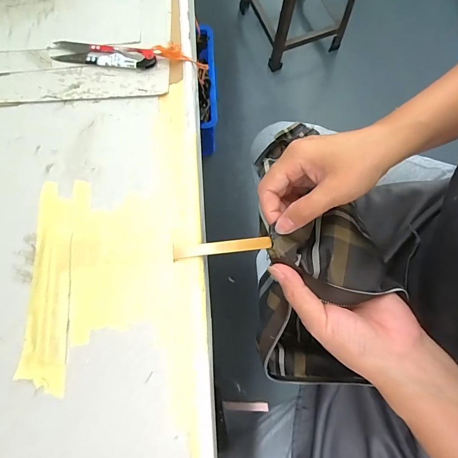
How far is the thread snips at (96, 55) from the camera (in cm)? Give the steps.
Edges: (49, 50), (157, 61)
True span ≈ 10.7 cm
Span in pixels = √((157 - 49)² + (61 - 50)²) = 109 px
Focal length ≈ 340 px
Depth = focal length × true span / span in pixels = 340 × 10.7 / 109 = 33.4 cm
